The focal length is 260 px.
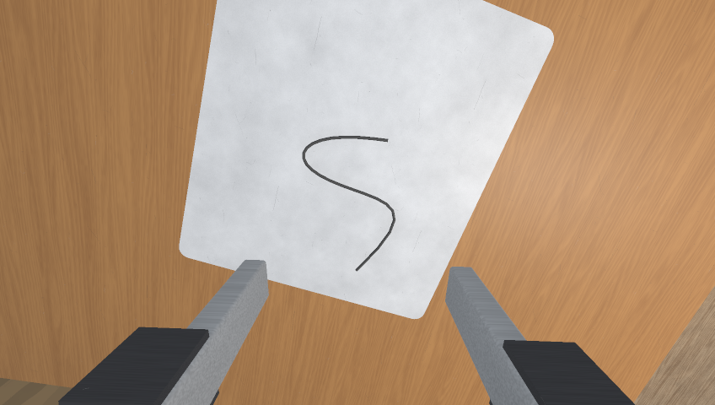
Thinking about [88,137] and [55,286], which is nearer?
[88,137]

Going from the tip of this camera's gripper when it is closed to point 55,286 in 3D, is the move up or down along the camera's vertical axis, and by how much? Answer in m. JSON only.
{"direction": "down", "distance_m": 0.066}

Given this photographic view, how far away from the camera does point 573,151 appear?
283mm

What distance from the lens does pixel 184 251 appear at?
310 millimetres

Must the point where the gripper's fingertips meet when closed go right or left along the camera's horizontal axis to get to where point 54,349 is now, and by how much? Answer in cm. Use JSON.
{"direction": "left", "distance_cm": 40.3}

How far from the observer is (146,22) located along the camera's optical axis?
0.24 metres

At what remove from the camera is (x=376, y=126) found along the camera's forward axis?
273 millimetres

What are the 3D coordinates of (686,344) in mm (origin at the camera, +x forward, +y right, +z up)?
(1433, 1806, -779)

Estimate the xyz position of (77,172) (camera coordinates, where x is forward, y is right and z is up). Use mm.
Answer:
(282, -303, 32)

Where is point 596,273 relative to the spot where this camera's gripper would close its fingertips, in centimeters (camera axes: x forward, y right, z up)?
(20.3, 30.0, -5.2)

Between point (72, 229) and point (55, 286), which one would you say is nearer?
point (72, 229)

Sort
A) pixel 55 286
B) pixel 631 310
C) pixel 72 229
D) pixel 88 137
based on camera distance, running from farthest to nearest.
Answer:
pixel 631 310, pixel 55 286, pixel 72 229, pixel 88 137

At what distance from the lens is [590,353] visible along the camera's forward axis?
363mm

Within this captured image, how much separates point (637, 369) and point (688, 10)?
1.463 feet

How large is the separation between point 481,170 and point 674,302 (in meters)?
0.33

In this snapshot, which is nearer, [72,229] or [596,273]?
[72,229]

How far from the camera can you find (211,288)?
0.33 m

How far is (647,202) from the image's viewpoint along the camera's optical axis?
0.989ft

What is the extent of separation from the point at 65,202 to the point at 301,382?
363 millimetres

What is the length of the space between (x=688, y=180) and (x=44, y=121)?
2.285ft

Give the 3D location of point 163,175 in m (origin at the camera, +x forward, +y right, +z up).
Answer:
(0.284, -0.211, 0.029)

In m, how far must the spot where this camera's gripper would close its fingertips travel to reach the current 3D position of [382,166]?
0.18

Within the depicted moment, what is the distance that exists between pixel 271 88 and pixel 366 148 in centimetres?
11.2

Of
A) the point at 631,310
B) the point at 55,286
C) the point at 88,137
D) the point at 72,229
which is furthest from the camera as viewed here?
the point at 631,310

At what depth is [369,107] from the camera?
10.52 inches

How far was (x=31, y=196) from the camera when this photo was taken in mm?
288

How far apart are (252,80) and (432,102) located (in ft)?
0.59
